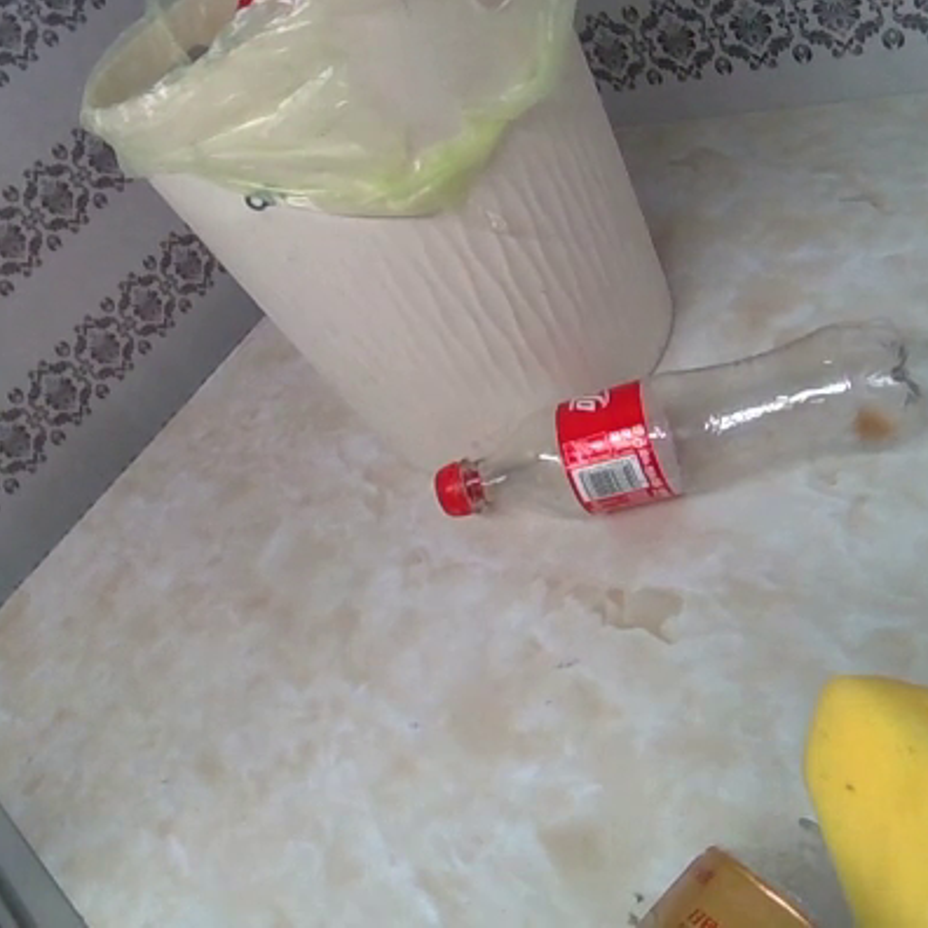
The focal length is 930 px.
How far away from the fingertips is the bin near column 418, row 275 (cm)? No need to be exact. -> 38 cm.
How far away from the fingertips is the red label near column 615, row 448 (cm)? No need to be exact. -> 38 cm.
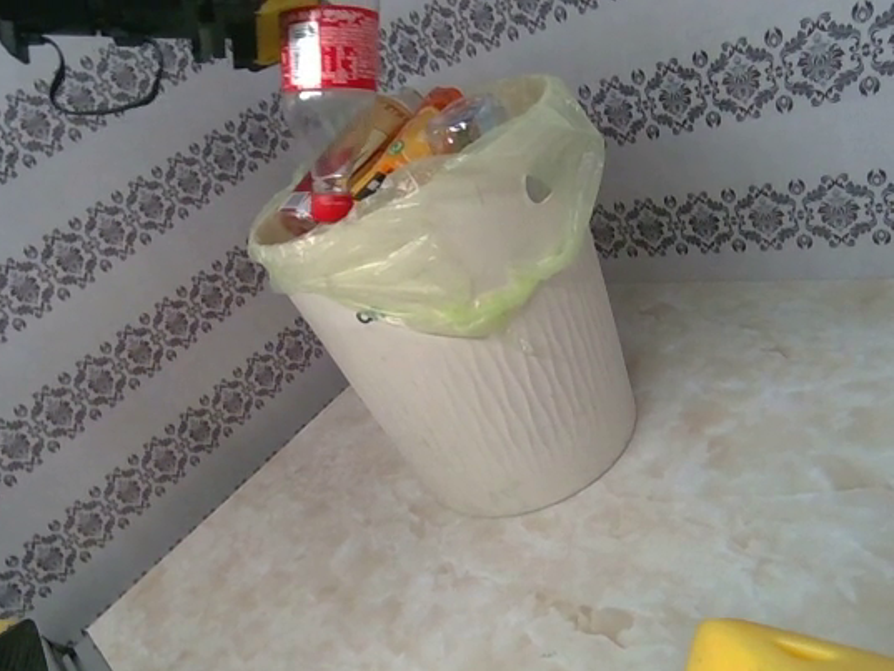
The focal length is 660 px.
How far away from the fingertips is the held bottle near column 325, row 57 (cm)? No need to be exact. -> 39 cm.
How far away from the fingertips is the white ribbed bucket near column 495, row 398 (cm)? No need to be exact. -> 42 cm.
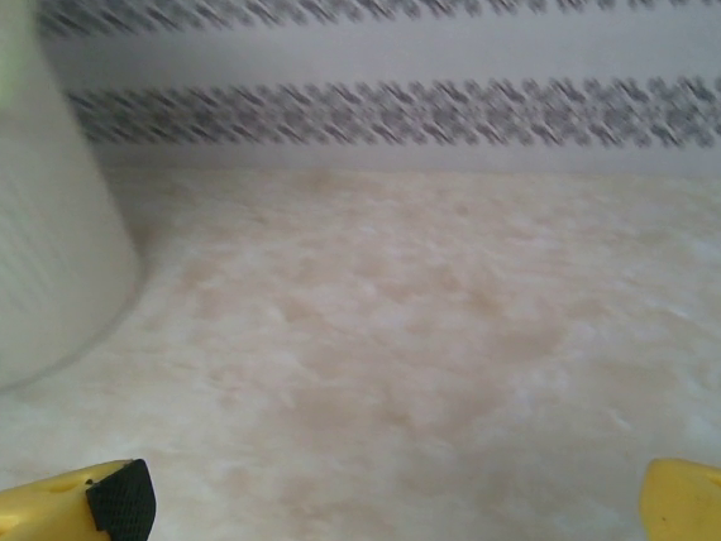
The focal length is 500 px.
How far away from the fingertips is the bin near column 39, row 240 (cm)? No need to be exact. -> 38 cm.
